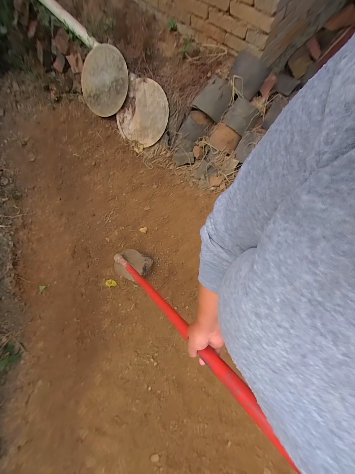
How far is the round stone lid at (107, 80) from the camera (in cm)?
123.8
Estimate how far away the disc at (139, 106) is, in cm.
123.1
